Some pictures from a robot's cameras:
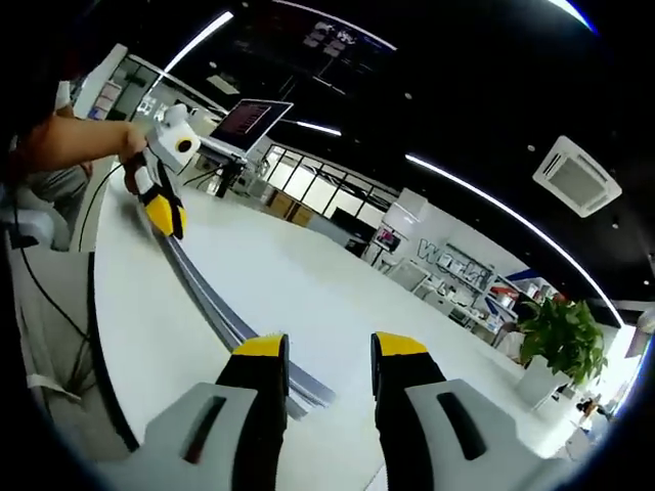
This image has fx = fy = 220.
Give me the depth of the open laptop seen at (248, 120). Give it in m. 0.647 meters.
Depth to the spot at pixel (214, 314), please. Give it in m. 0.160 meters.
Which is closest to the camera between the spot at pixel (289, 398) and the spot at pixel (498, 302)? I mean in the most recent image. The spot at pixel (289, 398).
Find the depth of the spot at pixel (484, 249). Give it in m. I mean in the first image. 4.226 meters.
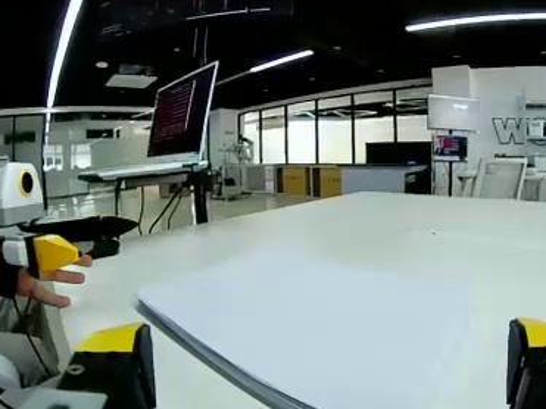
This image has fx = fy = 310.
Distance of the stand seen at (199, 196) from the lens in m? 0.856 meters.
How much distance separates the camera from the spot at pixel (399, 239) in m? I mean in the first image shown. 3.162 meters.
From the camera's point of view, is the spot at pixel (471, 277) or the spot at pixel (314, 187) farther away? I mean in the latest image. The spot at pixel (314, 187).
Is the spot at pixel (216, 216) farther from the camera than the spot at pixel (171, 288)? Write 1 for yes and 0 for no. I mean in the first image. 1
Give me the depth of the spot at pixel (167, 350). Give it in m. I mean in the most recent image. 0.238 meters.
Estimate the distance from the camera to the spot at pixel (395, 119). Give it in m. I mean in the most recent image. 5.279 meters.
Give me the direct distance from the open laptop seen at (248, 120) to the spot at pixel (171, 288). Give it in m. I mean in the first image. 0.697 meters.
